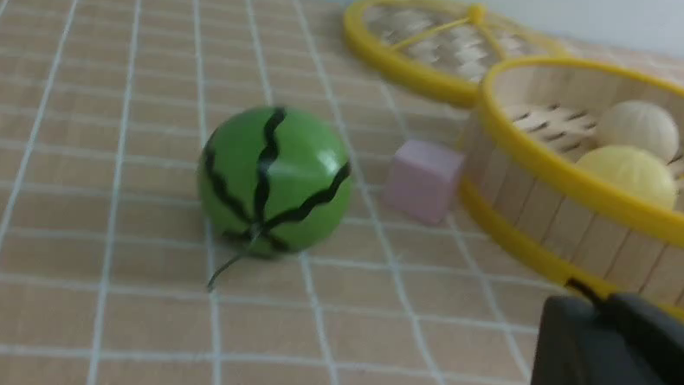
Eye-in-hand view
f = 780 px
distance camera the basket at pixel (596, 230)
A rough figure will do. -> ~0.42 m
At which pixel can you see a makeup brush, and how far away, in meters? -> No makeup brush in view, so I can't say.
In this image, which is closer: point (48, 199) or point (556, 104)? -> Point (48, 199)
So how far away from us is point (351, 276) in this picture? A rough figure will do. -> ~0.39 m
